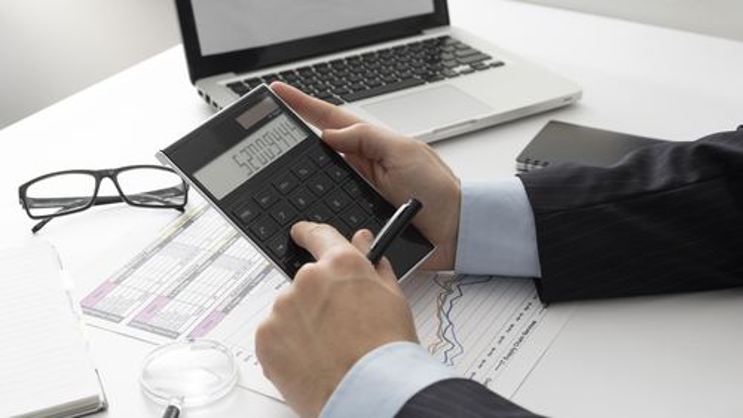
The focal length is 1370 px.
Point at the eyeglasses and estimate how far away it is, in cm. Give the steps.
Position in the image: (88, 185)
Endpoints: (20, 198), (186, 185)
Apparent size = √((186 - 20)² + (198 - 185)²) = 167 px
True size ≈ 13.0 cm
Depth = focal length × true size / apparent size = 1370 × 13.0 / 167 = 106.6 cm
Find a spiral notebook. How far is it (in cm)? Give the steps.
Position in the image: (577, 146)
Endpoints: (519, 153), (662, 140)
Apparent size = √((662 - 519)² + (153 - 140)²) = 144 px
True size ≈ 11.3 cm
Depth = focal length × true size / apparent size = 1370 × 11.3 / 144 = 107.5 cm
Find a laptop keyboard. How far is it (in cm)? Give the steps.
Position in the image: (382, 72)
Endpoints: (228, 87), (498, 60)
Apparent size = √((498 - 228)² + (87 - 60)²) = 271 px
True size ≈ 23.9 cm
Depth = focal length × true size / apparent size = 1370 × 23.9 / 271 = 120.8 cm
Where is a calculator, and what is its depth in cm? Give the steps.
Position in the image: (283, 183)
Endpoints: (190, 133), (425, 258)
Apparent size = √((425 - 190)² + (258 - 133)²) = 266 px
True size ≈ 17.9 cm
Depth = focal length × true size / apparent size = 1370 × 17.9 / 266 = 92.2 cm
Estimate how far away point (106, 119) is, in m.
1.180
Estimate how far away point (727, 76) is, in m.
1.227
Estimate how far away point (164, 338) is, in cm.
89.5
